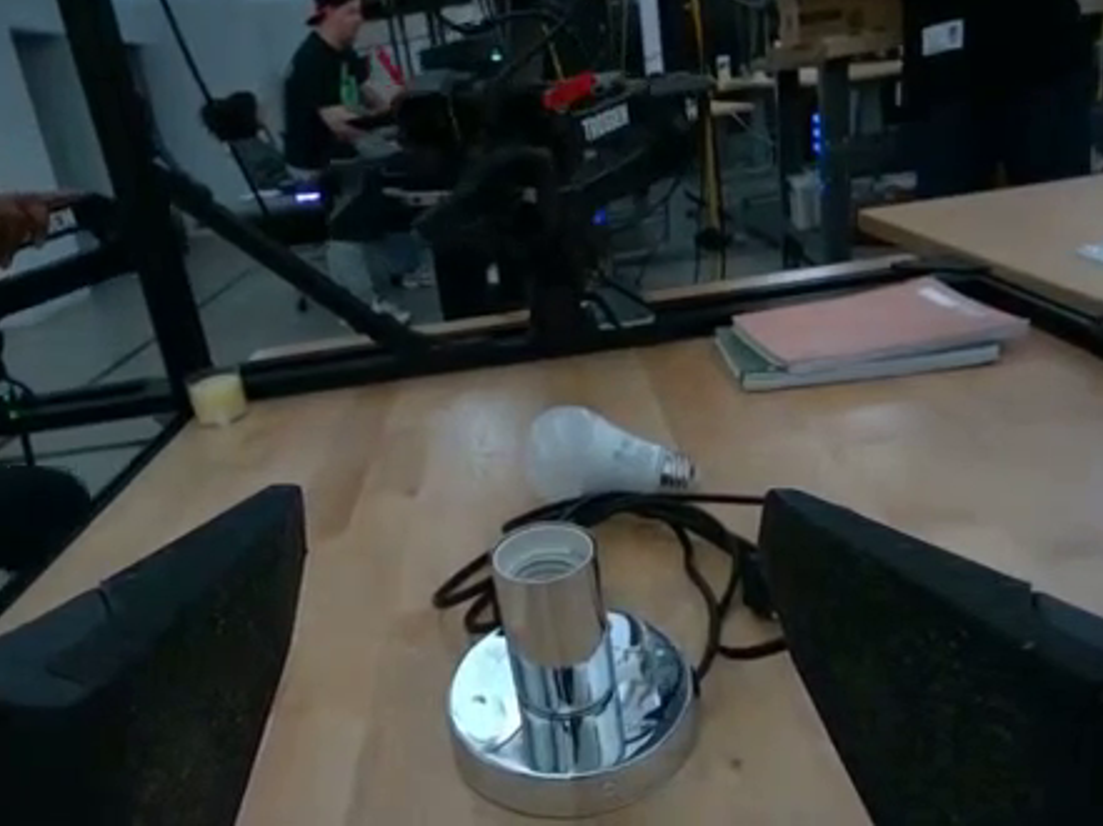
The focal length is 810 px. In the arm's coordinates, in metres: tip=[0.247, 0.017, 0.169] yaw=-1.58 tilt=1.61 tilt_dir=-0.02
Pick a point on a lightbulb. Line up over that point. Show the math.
Lightbulb: pixel (591, 459)
Going straight down, the gripper lands: below the picture
Offset right in the picture ≈ 0.045 m
Offset up in the picture ≈ 0.332 m
Picture right, in the arm's axes = (cos(yaw), sin(yaw)) = (cos(-1.58), sin(-1.58)) = (-0.009, -1.000)
Picture up, in the arm's axes = (-sin(yaw), cos(yaw)) = (1.000, -0.009)
Move = offset right · picture right + offset up · picture up = 0.045 · (-0.009, -1.000) + 0.332 · (1.000, -0.009) = (0.332, -0.048) m
New position = tip + move = (0.247, 0.017) + (0.332, -0.048) = (0.579, -0.031) m
Length of the move = √(0.332² + (-0.048)²) = 0.335 m
Lined up to begin with (within 0.02 m)? 0.335 ≥ 0.02, so no
